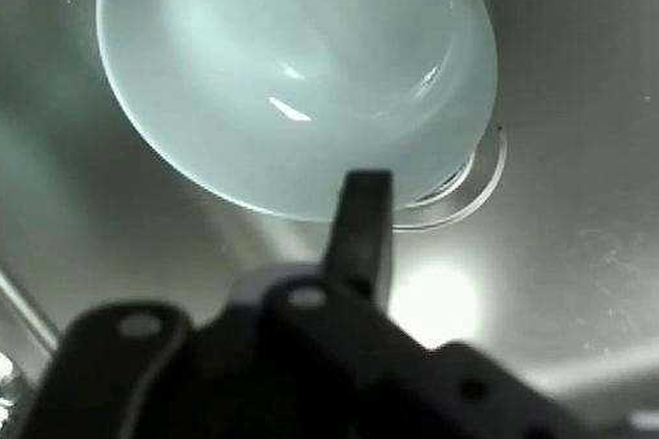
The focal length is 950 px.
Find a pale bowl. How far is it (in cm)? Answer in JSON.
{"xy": [299, 43], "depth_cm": 47.7}
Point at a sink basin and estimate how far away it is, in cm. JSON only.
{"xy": [650, 30], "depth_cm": 45.9}
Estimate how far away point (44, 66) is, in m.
0.473
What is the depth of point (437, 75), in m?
0.475
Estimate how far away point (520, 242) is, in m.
0.531
